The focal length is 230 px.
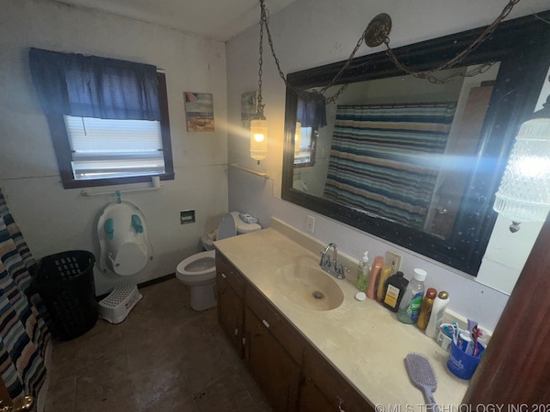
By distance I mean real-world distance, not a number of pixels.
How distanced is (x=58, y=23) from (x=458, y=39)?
230 cm

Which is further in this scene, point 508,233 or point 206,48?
point 206,48

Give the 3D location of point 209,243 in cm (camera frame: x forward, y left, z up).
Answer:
(235, 68, -38)

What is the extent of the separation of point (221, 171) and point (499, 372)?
7.65 ft

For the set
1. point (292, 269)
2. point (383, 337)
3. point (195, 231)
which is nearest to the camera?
point (383, 337)

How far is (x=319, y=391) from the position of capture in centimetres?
95

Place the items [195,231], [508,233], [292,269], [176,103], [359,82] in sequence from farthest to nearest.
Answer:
1. [195,231]
2. [176,103]
3. [292,269]
4. [359,82]
5. [508,233]

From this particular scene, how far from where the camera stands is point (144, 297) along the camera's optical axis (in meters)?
2.21

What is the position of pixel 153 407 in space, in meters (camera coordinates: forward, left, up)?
(1.36, 0.72, -1.19)

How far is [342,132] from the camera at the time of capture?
1.31 meters

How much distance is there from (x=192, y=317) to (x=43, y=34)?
232 cm

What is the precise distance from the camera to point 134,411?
133 cm

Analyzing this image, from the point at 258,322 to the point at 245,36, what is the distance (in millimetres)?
2125

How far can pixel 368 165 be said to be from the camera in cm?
121

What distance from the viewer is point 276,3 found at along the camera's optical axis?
142 centimetres

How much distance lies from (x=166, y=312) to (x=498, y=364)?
223 cm

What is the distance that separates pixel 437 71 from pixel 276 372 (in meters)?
1.56

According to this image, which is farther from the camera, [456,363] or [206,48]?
[206,48]

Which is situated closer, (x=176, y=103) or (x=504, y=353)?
(x=504, y=353)

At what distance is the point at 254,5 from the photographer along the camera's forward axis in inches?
57.5

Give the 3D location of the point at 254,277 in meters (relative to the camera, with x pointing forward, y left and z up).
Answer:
(1.27, 0.12, -0.40)

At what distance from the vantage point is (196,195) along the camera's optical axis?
2.35 m

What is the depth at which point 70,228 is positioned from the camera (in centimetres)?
184
